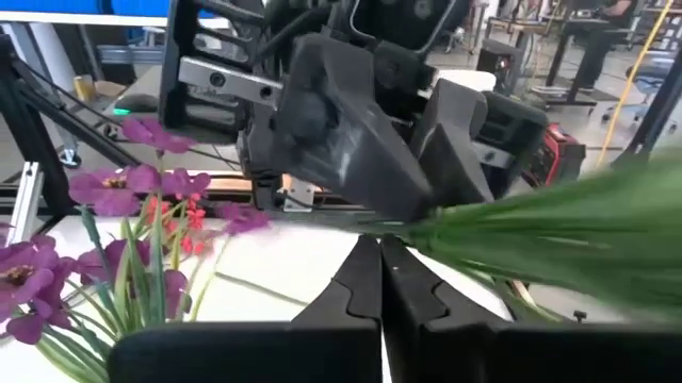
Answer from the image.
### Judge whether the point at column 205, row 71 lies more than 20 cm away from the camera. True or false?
False.

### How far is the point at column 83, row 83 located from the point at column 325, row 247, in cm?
Just about 282.5 cm.

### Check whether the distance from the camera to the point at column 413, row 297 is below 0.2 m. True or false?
True.

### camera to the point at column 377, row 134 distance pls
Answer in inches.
It's 4.7 in away.

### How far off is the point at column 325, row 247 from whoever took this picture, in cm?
57.1 cm from the camera.

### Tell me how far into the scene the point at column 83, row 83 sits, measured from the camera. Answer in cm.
248.5 cm, roughly.

